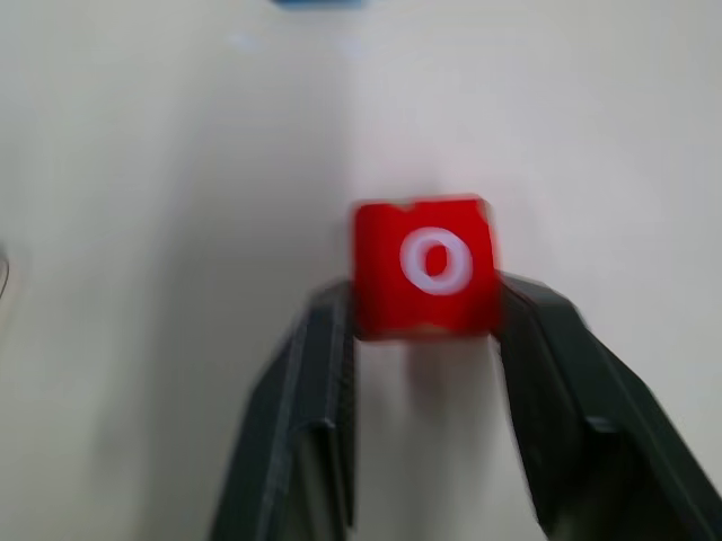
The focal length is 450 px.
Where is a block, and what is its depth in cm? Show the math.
Location: (426, 282)
Opposite edges: (354, 273), (493, 264)
Apparent span = sqrt((493 - 354)^2 + (273 - 264)^2) = 139 px
True span ≈ 3.0 cm
Distance = focal length * true span / apparent span = 450 * 3.0 / 139 = 9.7 cm
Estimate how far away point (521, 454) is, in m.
0.079
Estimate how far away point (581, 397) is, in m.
0.062
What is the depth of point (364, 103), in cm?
13.1
